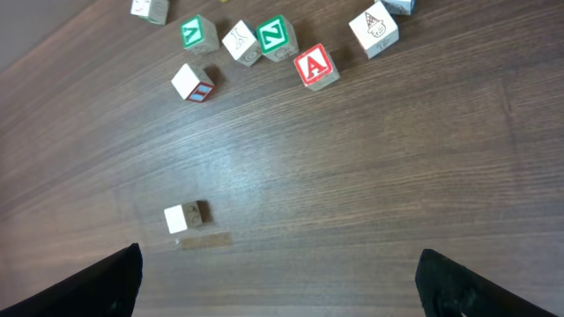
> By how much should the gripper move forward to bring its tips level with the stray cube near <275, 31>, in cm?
23.0cm
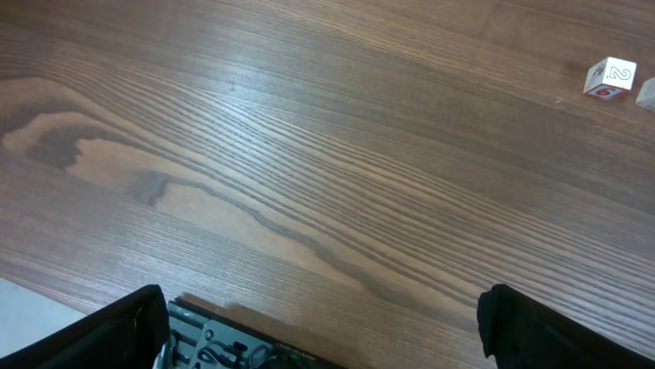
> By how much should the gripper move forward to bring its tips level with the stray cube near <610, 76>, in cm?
28.8cm
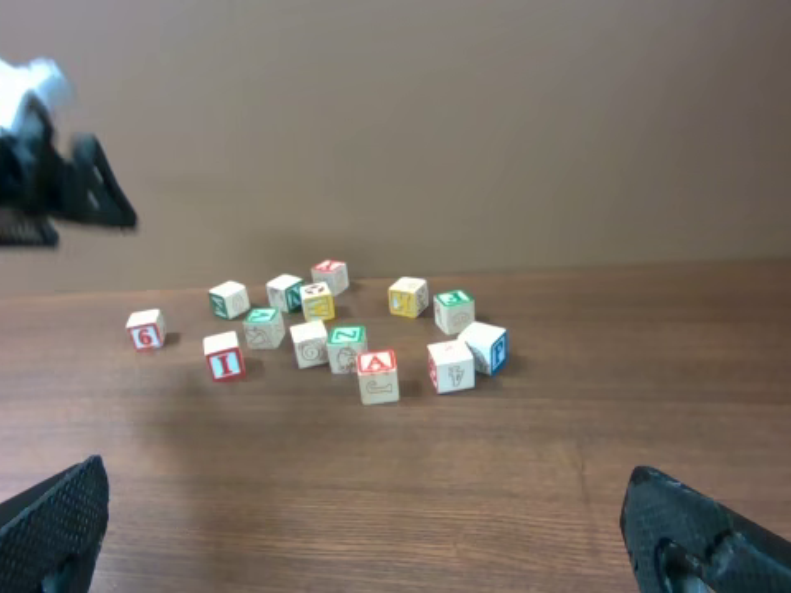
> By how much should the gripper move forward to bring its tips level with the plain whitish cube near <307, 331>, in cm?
35.1cm
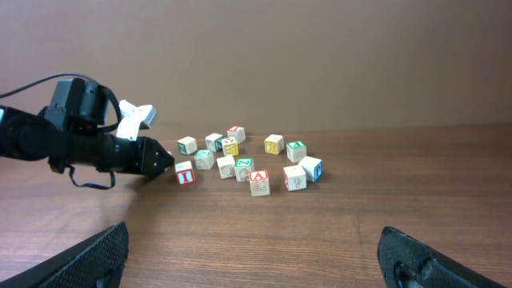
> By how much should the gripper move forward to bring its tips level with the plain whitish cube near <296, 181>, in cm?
28.2cm
